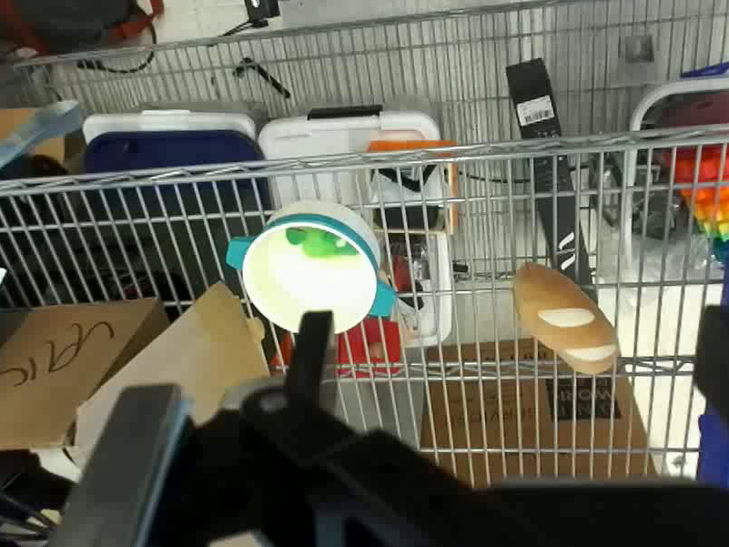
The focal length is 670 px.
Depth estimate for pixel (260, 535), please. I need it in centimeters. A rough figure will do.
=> approximately 11 centimeters
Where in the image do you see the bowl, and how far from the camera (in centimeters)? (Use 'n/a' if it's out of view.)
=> (299, 293), 67 centimeters
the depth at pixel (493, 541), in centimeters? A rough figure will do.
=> approximately 7 centimeters
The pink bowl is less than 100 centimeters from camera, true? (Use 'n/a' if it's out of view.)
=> n/a
